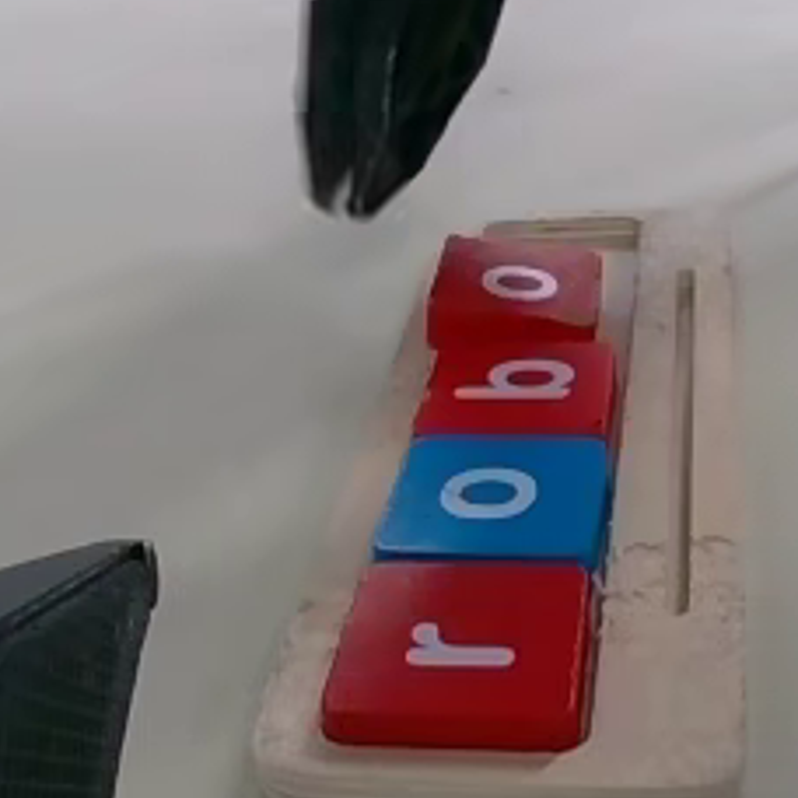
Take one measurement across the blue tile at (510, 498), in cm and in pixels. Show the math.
Real span ~ 3.2 cm
Edge pixels: (395, 495), (608, 502)
Span in the image = sqrt((608 - 395)**2 + (502 - 495)**2) = 213 px
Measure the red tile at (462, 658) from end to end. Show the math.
Real span ~ 3.2 cm
Edge pixels: (337, 658), (589, 658)
Span in the image = 589 - 337 = 252 px
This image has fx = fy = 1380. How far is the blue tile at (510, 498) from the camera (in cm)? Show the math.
Distance from the camera = focal length * real span / span in the image = 1380 * 3.2 / 213 = 20.7 cm
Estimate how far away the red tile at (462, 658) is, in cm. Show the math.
Distance from the camera = focal length * real span / span in the image = 1380 * 3.2 / 252 = 17.5 cm
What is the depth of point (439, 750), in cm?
16.6
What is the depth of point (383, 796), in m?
0.164
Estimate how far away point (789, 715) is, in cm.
17.6
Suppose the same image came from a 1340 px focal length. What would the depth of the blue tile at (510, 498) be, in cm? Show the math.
Distance from the camera = focal length * real span / span in the image = 1340 * 3.2 / 213 = 20.1 cm
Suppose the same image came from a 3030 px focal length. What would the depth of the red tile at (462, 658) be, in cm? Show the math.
Distance from the camera = focal length * real span / span in the image = 3030 * 3.2 / 252 = 38.5 cm
